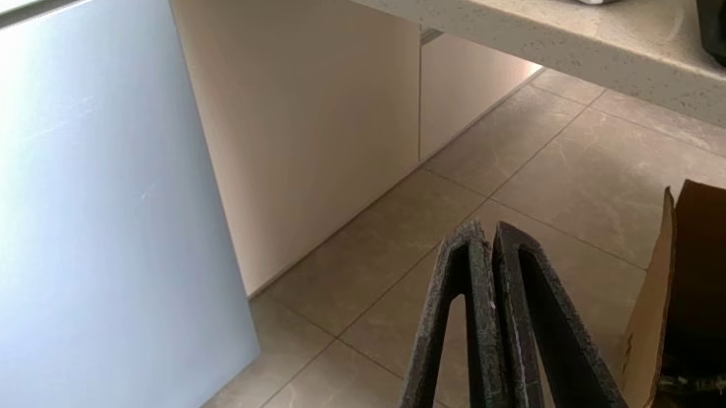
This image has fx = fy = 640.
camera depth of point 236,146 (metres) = 1.2
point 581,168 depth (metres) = 1.8
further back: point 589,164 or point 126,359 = point 589,164
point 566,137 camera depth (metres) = 1.9
